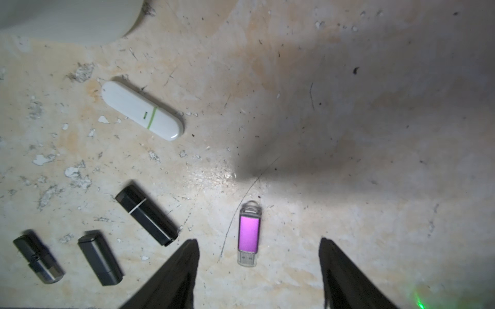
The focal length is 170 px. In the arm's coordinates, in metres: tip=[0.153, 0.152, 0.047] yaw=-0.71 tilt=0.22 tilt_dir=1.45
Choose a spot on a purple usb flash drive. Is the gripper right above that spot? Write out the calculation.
Purple usb flash drive: at (250, 214)
Spot straight below the gripper: (258, 205)
Error right in the picture ≈ -0.006 m
Error up in the picture ≈ -0.005 m
Picture right, in the arm's axes = (cos(yaw), sin(yaw)) = (cos(-0.71), sin(-0.71)) = (0.758, -0.652)
Picture up, in the arm's axes = (-sin(yaw), cos(yaw)) = (0.652, 0.758)
Move = error right × picture right + error up × picture up = -0.006 × (0.758, -0.652) + (-0.005) × (0.652, 0.758) = (-0.008, 0.000) m
Goal = tip + move = (0.153, 0.152) + (-0.008, 0.000) = (0.145, 0.152) m
Distance to move = √((-0.008)² + 0.000²) = 0.008 m
Lined up (within 0.02 m)? 0.008 < 0.02, so yes
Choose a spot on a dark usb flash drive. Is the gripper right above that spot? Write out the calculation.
Dark usb flash drive: at (93, 246)
Spot straight below the gripper: (258, 205)
Error right in the picture ≈ -0.149 m
Error up in the picture ≈ -0.046 m
Picture right, in the arm's axes = (cos(yaw), sin(yaw)) = (cos(-0.71), sin(-0.71)) = (0.758, -0.652)
Picture up, in the arm's axes = (-sin(yaw), cos(yaw)) = (0.652, 0.758)
Move = error right × picture right + error up × picture up = -0.149 × (0.758, -0.652) + (-0.046) × (0.652, 0.758) = (-0.143, 0.062) m
Goal = tip + move = (0.153, 0.152) + (-0.143, 0.062) = (0.010, 0.214) m
Distance to move = √((-0.143)² + 0.062²) = 0.156 m
Lined up (within 0.02 m)? 0.156 ≥ 0.02, so no
